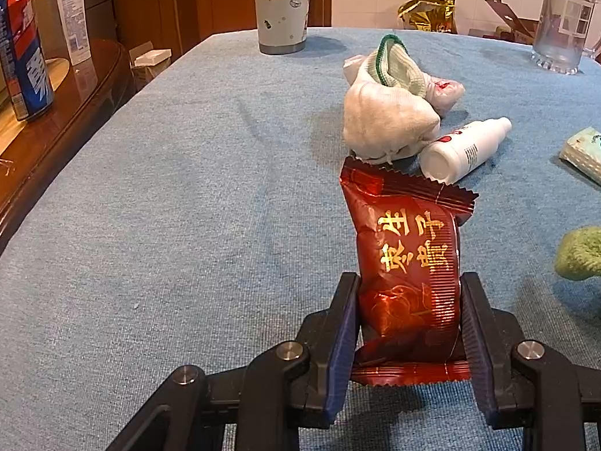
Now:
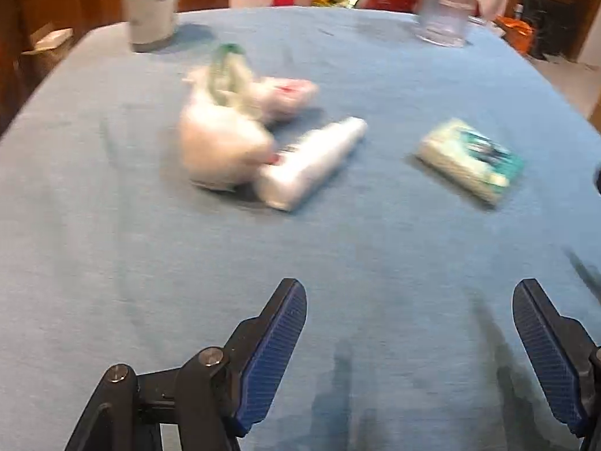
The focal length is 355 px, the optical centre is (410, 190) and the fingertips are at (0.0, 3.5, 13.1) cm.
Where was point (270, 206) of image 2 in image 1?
[433, 180]
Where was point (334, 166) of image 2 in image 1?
[488, 156]
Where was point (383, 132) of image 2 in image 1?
[525, 136]
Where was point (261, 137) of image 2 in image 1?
[435, 114]
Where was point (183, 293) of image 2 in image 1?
[340, 251]
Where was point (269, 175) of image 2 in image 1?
[439, 149]
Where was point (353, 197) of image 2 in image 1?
[507, 183]
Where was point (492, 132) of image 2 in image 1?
out of view
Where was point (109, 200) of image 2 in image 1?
[254, 166]
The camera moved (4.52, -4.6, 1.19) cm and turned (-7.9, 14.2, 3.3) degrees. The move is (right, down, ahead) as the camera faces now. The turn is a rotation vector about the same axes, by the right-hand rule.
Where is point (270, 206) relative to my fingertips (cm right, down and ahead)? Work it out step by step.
Same point in image 1: (433, 180)
Lens distortion: small
With the camera's turn undone = (433, 180) rotated by (7.9, -14.2, -3.3) degrees = (342, 131)
Disparity in y = 131 − 206 = -75 px
Pixels from centre = 131 − 190 = -59 px
Depth = (focal length × move down − pixels from centre × move ahead) / disparity = (355 × (-4.6) − (-59) × 1.19) / (-75) = (-1633 − (-70.21)) / (-75) = -1562.79 / (-75) = 20.8 cm
Right of the camera ≈ -8.7 cm
Down from the camera ≈ 1.0 cm
Offset = (right, down, depth) − fingertips = (-8.7, 1.0, 20.8) − (0.0, 3.5, 13.1) = (-8.7, -2.5, 7.7) cm
If I closed now, would that point be between the fingertips? no
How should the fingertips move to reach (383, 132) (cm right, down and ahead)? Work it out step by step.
Same point in image 1: (525, 136)
Lens distortion: too large to triangulate
Depth ≈ 30.0 cm
Right of the camera = (x − centre x) × depth / focal length = (383 − 410) × 30.0 / 355 = -2.3 cm
Down from the camera = (y − centre y) × depth / focal length = (132 − 190) × 30.0 / 355 = -4.9 cm
Offset = (right, down, depth) − fingertips = (-2.3, -4.9, 30.0) − (0.0, 3.5, 13.1) = (-2.3, -8.4, 16.9) cm
If I closed now, would that point be between the fingertips? no
